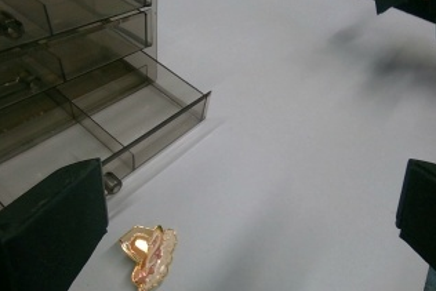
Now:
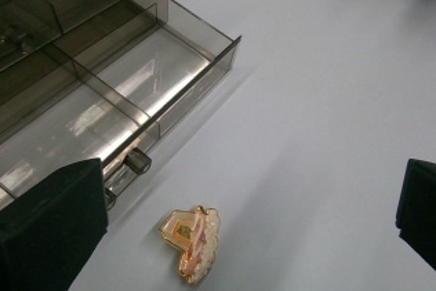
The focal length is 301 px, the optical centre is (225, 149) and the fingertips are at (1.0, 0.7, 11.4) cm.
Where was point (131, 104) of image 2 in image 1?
[117, 141]
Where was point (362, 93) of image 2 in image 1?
[320, 144]
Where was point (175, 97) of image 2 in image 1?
[149, 132]
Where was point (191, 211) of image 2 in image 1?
[151, 229]
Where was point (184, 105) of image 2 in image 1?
[158, 143]
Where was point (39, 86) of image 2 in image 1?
[40, 120]
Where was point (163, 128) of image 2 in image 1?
[137, 161]
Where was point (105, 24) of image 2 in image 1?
[102, 77]
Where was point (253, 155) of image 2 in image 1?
[214, 188]
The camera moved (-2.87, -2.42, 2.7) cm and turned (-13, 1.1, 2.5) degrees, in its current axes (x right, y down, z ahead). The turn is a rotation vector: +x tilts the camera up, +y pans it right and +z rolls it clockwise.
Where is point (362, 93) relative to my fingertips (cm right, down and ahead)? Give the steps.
Match in image 1: (320, 144)
Lens distortion: small
With the camera's turn undone = (320, 144) rotated by (13, -1.1, -2.5) degrees = (315, 70)
Parallax in x = 315 - 362 = -47 px
Pixels from centre = 315 - 225 = 90 px
Depth = (focal length × move right - pixels from centre × move ahead) / parallax = (301 × (-2.87) - 90 × 2.7) / (-47) = (-863.87 - 243) / (-47) = -1106.87 / (-47) = 23.6 cm
Right of the camera = (x - centre x) × depth / focal length = (362 - 225) × 23.6 / 301 = 10.7 cm
Down from the camera = (y - centre y) × depth / focal length = (93 - 149) × 23.6 / 301 = -4.4 cm
Offset = (right, down, depth) - fingertips = (10.7, -4.4, 23.6) - (1.0, 0.7, 11.4) = (9.7, -5.1, 12.2) cm
Between the fingers? no
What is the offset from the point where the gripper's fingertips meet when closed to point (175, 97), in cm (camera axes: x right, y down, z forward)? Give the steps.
Match in image 1: (149, 132)
Lens distortion: small
With the camera's turn undone = (149, 132) rotated by (13, -1.1, -2.5) degrees = (137, 65)
Parallax in x = 137 - 175 = -38 px
Pixels from centre = 137 - 225 = -88 px
Depth = (focal length × move right - pixels from centre × move ahead) / parallax = (301 × (-2.87) - (-88) × 2.7) / (-38) = (-863.87 - (-237.6)) / (-38) = -626.27 / (-38) = 16.5 cm
Right of the camera = (x - centre x) × depth / focal length = (175 - 225) × 16.5 / 301 = -2.7 cm
Down from the camera = (y - centre y) × depth / focal length = (97 - 149) × 16.5 / 301 = -2.9 cm
Offset = (right, down, depth) - fingertips = (-2.7, -2.9, 16.5) - (1.0, 0.7, 11.4) = (-3.7, -3.6, 5.1) cm
Between the fingers? no
